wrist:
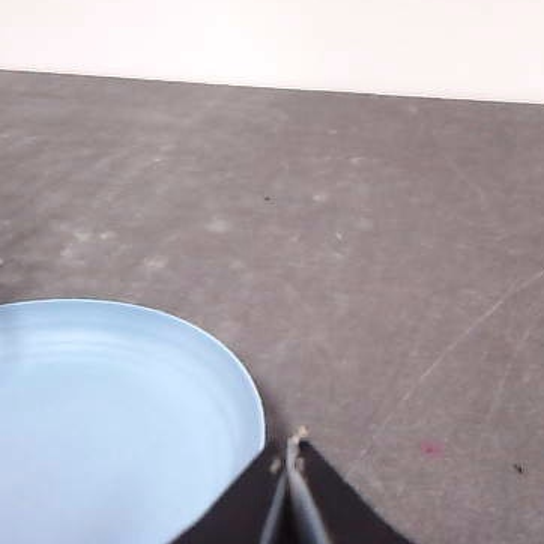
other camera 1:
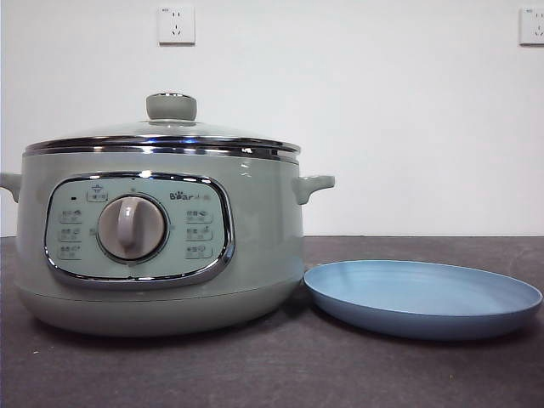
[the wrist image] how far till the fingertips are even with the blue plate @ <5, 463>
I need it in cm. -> 12.9 centimeters
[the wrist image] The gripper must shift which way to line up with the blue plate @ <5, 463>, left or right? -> left
